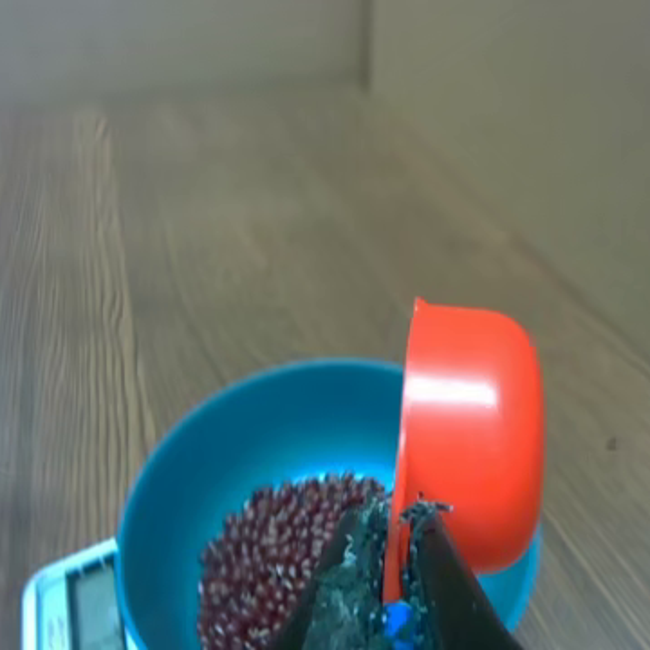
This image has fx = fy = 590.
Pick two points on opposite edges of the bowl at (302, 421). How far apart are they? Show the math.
Real size ≈ 15.3 cm
Edge pixels: (118, 593), (391, 365)
Size in pixels = √((391 - 118)² + (593 - 365)²) = 356 px
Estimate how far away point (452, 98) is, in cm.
67.6
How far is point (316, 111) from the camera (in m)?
0.863
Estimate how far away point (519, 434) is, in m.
0.117
